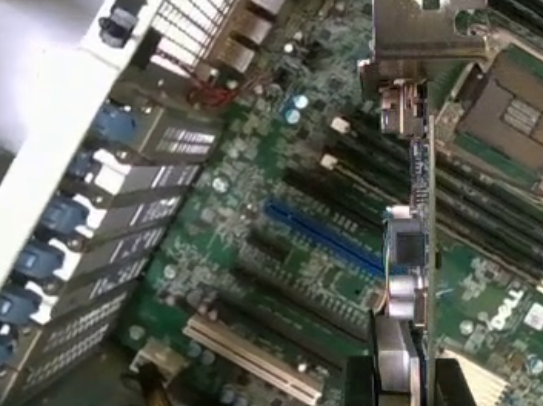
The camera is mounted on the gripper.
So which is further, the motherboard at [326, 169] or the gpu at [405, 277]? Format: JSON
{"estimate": "motherboard"}
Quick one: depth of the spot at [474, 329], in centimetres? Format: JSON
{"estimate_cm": 33.8}
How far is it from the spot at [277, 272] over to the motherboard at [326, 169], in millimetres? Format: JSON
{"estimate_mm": 66}
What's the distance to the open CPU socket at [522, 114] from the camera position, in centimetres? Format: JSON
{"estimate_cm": 32.5}
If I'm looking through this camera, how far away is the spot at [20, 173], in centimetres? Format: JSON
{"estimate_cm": 21.1}
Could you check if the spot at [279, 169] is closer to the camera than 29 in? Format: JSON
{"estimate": true}
